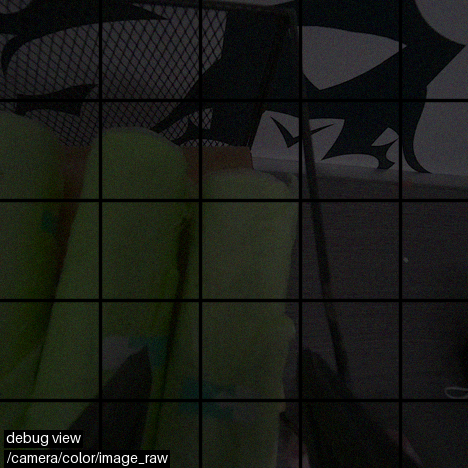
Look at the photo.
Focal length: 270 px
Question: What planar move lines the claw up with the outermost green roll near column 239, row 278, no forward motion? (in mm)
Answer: 8 mm to the right, 20 mm up

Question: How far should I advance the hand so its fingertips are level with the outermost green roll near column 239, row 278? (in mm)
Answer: 23 mm

